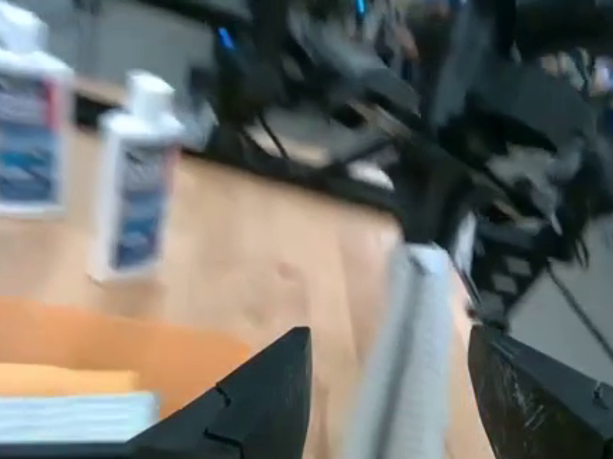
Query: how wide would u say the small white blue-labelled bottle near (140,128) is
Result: Approx. 2.2 inches
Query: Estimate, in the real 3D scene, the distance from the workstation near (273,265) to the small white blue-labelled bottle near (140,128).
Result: Approx. 8.6 inches
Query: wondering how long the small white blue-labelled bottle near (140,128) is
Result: Approx. 6.9 inches
